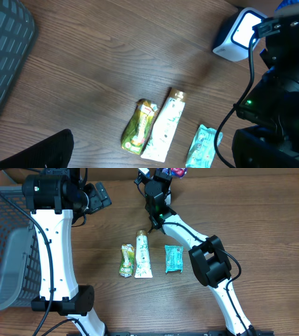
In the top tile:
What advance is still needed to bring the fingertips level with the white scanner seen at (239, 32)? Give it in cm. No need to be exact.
34 centimetres
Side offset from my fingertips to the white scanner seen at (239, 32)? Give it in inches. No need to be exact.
right 9 inches
